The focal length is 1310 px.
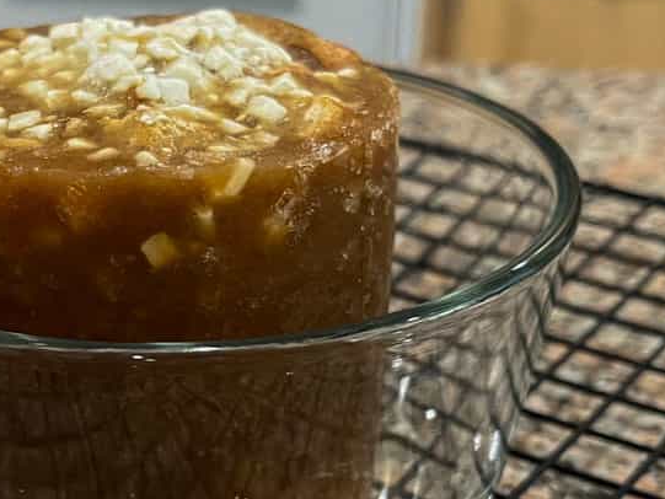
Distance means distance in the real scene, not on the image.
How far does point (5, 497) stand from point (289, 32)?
0.68ft

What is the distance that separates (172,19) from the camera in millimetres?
521

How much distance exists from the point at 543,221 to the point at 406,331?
0.63 feet

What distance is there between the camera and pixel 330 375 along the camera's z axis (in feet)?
1.32

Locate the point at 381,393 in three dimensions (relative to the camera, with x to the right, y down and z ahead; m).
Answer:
(0.02, 0.05, 0.45)

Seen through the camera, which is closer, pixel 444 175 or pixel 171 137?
pixel 171 137

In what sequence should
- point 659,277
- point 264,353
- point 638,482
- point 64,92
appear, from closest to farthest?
point 264,353 → point 64,92 → point 638,482 → point 659,277

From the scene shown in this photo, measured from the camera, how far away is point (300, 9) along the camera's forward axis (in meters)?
1.80

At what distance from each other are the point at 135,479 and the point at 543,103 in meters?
0.59

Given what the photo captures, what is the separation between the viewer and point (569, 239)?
1.50 feet

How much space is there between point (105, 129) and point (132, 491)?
11 centimetres

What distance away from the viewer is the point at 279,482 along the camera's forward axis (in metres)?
0.43

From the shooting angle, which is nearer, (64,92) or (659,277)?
(64,92)

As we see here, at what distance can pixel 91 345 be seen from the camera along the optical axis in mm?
361

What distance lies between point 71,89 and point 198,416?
0.12 m

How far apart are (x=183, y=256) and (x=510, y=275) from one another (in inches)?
4.1

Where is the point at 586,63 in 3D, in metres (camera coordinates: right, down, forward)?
(0.33, -0.25, 1.81)

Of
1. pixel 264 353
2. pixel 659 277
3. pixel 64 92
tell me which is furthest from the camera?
pixel 659 277

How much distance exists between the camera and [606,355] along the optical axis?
0.61 metres

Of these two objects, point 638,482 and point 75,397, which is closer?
point 75,397

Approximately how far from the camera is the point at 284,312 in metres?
0.42

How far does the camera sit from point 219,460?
1.35 ft

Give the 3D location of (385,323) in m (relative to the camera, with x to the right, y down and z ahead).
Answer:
(0.02, 0.02, 0.38)
